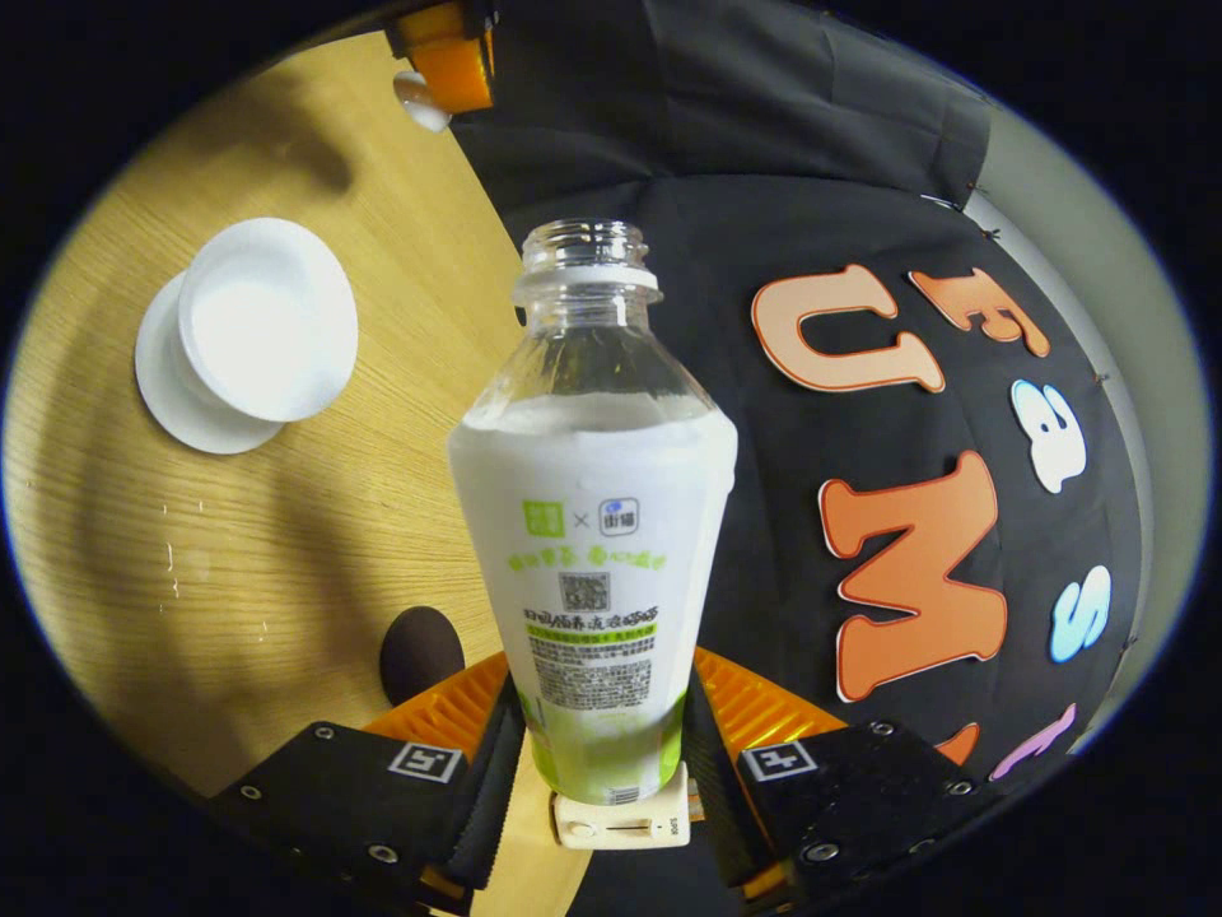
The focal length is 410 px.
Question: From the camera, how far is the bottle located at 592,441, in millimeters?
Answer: approx. 65 mm

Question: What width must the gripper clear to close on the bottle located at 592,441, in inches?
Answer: approx. 2.1 in

